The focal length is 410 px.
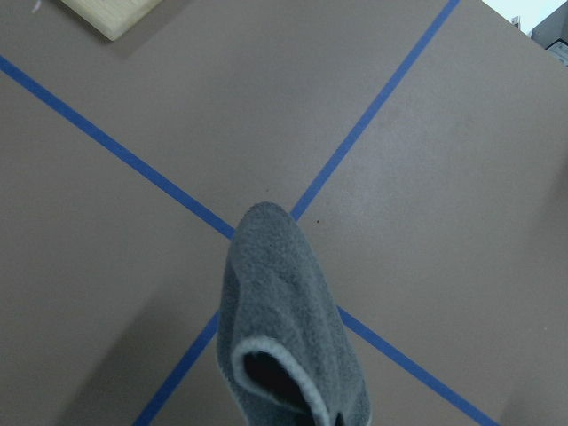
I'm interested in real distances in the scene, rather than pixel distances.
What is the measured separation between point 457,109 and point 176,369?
0.371m

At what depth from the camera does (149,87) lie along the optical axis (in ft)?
1.212

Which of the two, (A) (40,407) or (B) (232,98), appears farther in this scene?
(B) (232,98)

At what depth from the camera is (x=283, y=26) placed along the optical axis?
413mm

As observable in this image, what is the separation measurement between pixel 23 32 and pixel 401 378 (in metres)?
0.448

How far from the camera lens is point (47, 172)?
0.335m

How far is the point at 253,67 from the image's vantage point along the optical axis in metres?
0.395

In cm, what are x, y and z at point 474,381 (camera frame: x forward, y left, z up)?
(36.9, -17.1, -15.3)

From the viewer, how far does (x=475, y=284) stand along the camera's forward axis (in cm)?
39.1

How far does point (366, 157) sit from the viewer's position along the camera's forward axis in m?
0.398

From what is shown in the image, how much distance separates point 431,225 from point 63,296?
327 mm

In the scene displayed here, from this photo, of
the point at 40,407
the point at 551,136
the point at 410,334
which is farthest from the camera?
the point at 551,136

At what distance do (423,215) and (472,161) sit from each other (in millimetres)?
84

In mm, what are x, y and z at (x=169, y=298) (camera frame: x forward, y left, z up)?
(332, 94, -70)

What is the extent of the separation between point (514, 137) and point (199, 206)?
13.41 inches

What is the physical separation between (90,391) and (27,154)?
7.67 inches

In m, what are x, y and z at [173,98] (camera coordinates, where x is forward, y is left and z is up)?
(0.371, 0.101, 0.102)

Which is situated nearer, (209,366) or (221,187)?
(209,366)

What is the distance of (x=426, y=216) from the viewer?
0.397 m

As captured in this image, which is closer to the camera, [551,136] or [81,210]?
[81,210]

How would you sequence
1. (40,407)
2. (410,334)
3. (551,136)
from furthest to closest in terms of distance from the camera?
(551,136) > (410,334) > (40,407)

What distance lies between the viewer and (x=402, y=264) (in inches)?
14.98

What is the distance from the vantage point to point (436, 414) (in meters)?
0.355
